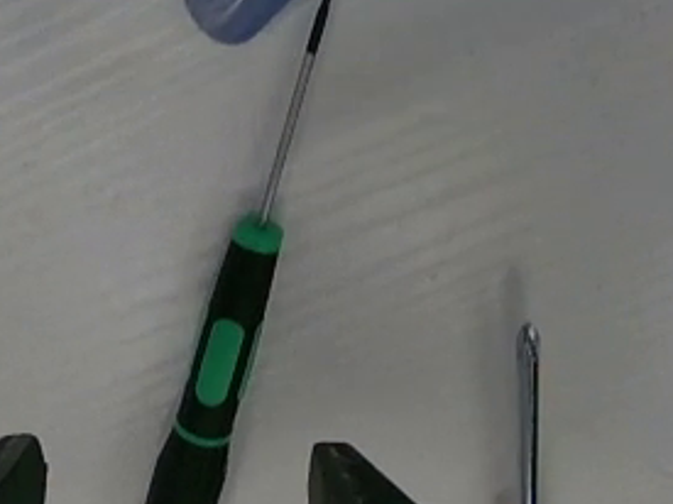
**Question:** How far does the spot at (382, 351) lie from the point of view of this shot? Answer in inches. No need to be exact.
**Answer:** 8in

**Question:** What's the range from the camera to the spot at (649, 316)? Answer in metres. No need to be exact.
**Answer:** 0.21m

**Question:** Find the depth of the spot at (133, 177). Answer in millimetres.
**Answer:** 186mm

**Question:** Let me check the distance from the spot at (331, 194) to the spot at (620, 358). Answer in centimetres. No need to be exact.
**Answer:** 7cm

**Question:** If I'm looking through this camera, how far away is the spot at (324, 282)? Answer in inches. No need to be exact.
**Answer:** 8in

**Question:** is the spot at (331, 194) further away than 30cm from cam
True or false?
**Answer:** False

